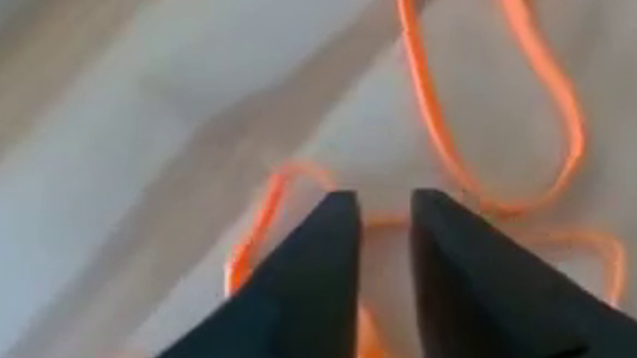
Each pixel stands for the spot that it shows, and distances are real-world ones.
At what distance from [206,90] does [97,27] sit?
36mm

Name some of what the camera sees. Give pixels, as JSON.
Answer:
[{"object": "orange band", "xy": [498, 75]}]

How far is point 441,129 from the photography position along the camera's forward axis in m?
0.167

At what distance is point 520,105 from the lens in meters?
0.168

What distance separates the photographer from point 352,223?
0.093 metres

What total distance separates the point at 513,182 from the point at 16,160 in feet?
0.402

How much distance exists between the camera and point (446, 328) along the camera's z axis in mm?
87

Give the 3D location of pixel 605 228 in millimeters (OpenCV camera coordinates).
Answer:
(65, 11, 161)

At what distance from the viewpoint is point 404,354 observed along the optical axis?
160mm

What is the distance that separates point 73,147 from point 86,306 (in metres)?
0.039

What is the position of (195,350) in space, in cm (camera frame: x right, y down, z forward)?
(-1.1, 1.5, 6.3)

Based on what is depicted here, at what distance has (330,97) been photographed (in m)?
0.173

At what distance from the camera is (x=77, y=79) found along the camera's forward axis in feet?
0.596

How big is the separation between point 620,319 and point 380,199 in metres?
0.101

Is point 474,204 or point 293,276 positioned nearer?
point 293,276

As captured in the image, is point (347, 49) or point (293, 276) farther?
point (347, 49)

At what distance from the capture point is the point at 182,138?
17.6 centimetres

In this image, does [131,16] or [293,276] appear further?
[131,16]
